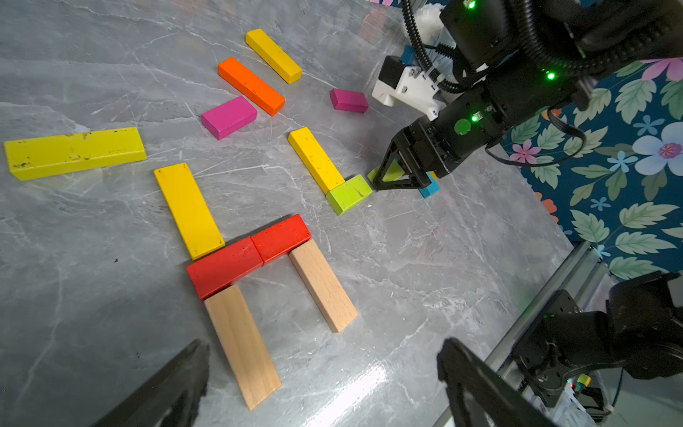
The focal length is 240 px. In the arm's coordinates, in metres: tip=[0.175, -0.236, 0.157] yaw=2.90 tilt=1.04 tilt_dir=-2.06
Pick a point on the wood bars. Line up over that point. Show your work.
Wood bars: at (242, 343)
Going straight down, the gripper lands at: (269, 355)
Error right in the image: about -0.023 m
Error up in the image: about 0.008 m
Image right, in the arm's axes = (cos(yaw), sin(yaw)) = (cos(2.90), sin(2.90)) = (-0.971, 0.239)
Image up, in the arm's axes = (-sin(yaw), cos(yaw)) = (-0.239, -0.971)
Move = error right * image right + error up * image up = -0.023 * (-0.971, 0.239) + 0.008 * (-0.239, -0.971) = (0.020, -0.013) m
Goal = tip + move = (0.175, -0.236) + (0.020, -0.013) = (0.195, -0.249) m
Length of the move = sqrt(0.020^2 + (-0.013)^2) = 0.024 m
Lined up before the move (within 0.02 m)? 0.024 >= 0.02, so no
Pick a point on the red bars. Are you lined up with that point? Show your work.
Red bars: at (249, 255)
Going straight down, the gripper lands at: (269, 355)
Error right in the image: about -0.029 m
Error up in the image: about 0.078 m
Image right, in the arm's axes = (cos(yaw), sin(yaw)) = (cos(2.90), sin(2.90)) = (-0.971, 0.239)
Image up, in the arm's axes = (-sin(yaw), cos(yaw)) = (-0.239, -0.971)
Move = error right * image right + error up * image up = -0.029 * (-0.971, 0.239) + 0.078 * (-0.239, -0.971) = (0.010, -0.083) m
Goal = tip + move = (0.175, -0.236) + (0.010, -0.083) = (0.185, -0.319) m
Length of the move = sqrt(0.010^2 + (-0.083)^2) = 0.084 m
Lined up (within 0.02 m)? 0.084 >= 0.02, so no
